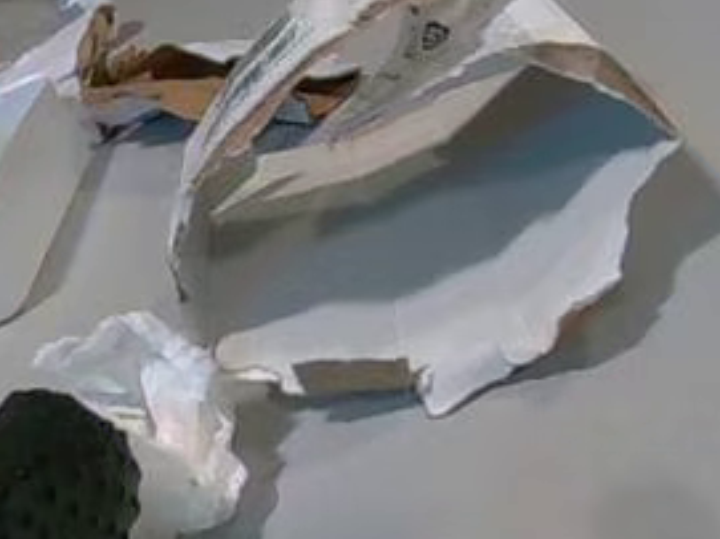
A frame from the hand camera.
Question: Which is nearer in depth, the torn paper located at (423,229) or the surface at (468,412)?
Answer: the surface at (468,412)

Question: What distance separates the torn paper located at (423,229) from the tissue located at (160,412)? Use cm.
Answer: 8.0 cm

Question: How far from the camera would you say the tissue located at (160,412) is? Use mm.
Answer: 217 mm

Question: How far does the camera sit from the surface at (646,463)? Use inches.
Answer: 7.3 in

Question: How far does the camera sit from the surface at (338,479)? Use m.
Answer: 0.217 m

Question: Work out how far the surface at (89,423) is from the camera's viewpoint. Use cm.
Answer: 9.5 cm

